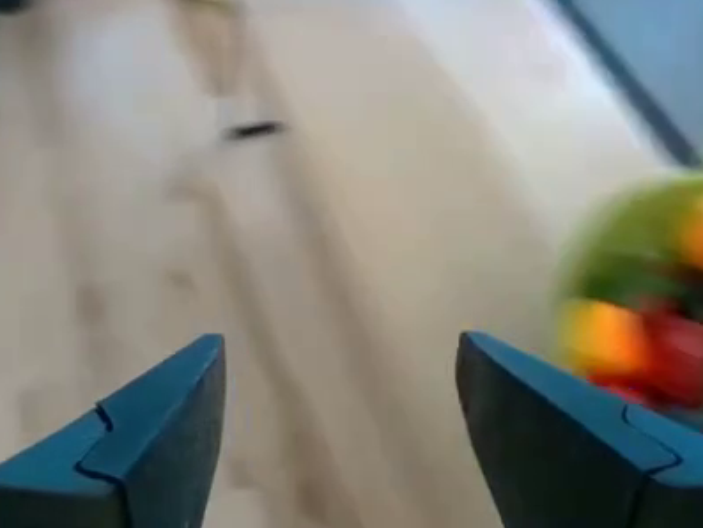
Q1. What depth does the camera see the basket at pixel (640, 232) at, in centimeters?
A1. 24.9 cm

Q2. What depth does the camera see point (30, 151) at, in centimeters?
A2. 45.2 cm

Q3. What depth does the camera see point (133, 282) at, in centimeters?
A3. 41.5 cm

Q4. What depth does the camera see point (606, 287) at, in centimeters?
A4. 23.9 cm

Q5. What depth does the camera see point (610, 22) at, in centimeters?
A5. 188.6 cm

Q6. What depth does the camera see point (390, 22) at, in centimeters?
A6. 35.9 cm

